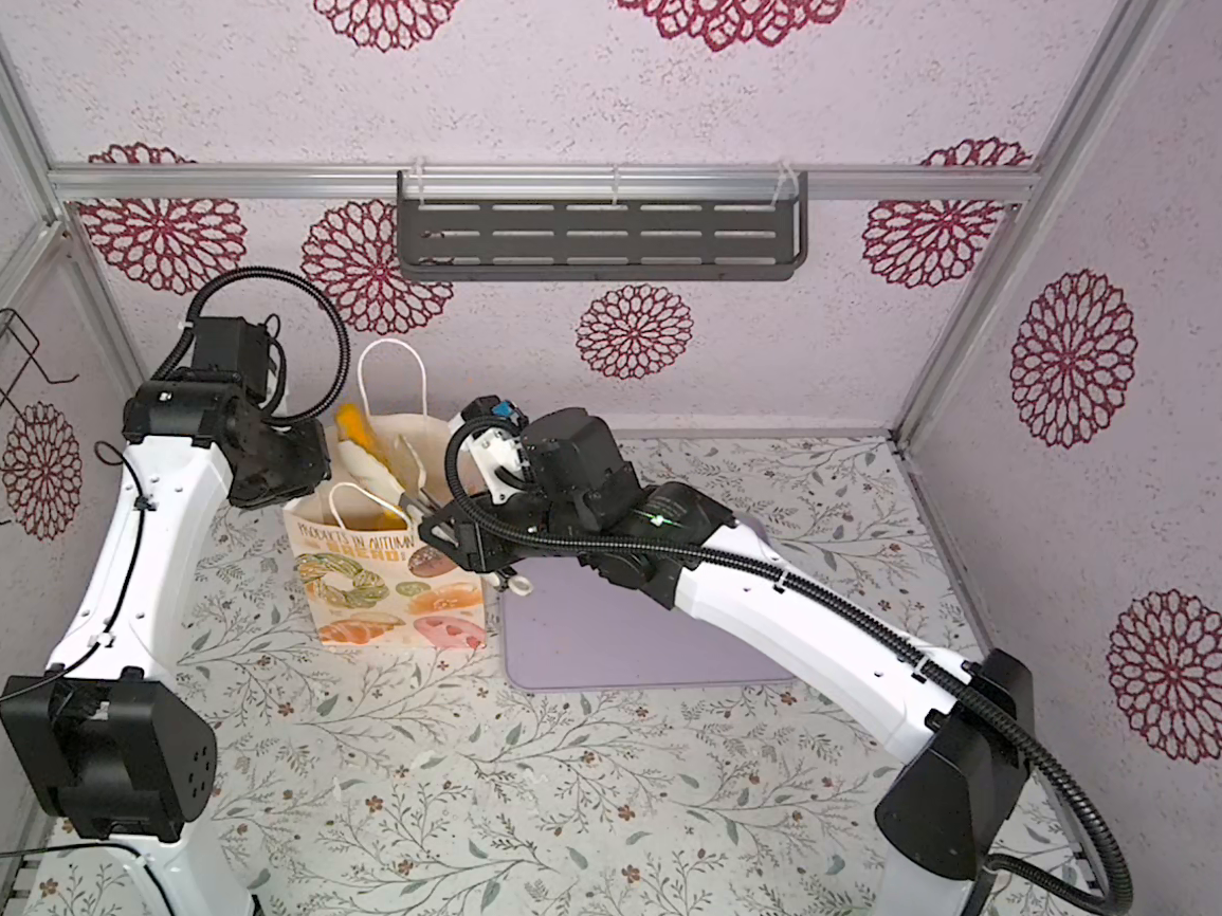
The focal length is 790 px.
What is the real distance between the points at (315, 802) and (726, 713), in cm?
48.9
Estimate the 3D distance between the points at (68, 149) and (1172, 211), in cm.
120.0
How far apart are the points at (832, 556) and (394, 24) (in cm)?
85.6
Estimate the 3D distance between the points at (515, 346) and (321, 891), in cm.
75.4
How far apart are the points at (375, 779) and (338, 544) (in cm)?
28.7
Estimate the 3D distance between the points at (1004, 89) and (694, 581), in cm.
76.3
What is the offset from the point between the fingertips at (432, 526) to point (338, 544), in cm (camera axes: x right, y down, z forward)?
-10.1, 2.0, 5.2
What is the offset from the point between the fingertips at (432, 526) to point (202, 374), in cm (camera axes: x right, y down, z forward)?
-17.5, -12.5, -12.2
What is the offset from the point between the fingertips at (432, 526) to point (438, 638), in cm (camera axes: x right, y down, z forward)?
-1.3, 14.6, 23.6
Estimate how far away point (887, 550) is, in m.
1.102
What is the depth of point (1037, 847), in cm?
84.7
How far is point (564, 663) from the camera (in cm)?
98.3
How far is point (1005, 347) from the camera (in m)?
1.059
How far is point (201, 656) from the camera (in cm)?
99.9
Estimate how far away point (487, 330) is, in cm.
113.7
